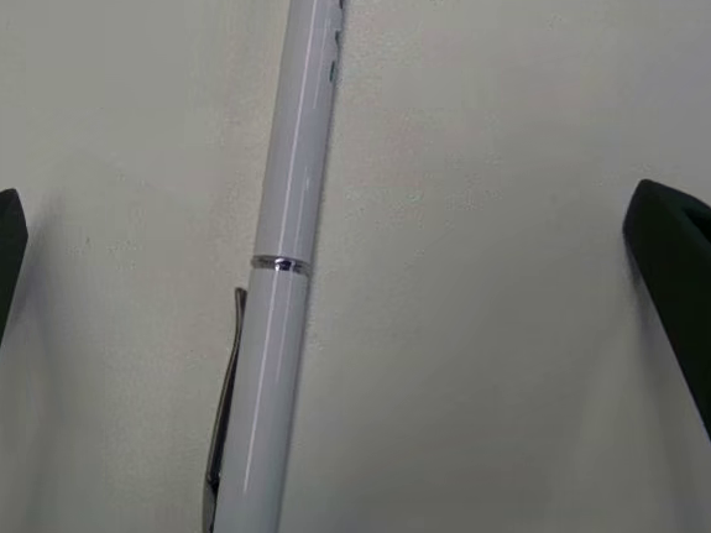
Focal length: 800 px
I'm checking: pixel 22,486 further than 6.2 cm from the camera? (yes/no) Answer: yes
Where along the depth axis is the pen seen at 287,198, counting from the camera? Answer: In this image, the depth of the pen seen at 287,198 is roughly 12.9 cm.
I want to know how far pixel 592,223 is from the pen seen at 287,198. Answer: Measured in 3D, the distance from pixel 592,223 to the pen seen at 287,198 is 4.9 cm.
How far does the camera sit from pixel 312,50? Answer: From the viewpoint of this photo, pixel 312,50 is 13.4 cm away.
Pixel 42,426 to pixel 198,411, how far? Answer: The estimated distance from pixel 198,411 to pixel 42,426 is 2.5 cm.
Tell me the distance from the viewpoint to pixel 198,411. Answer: The range from the camera to pixel 198,411 is 12.5 cm.
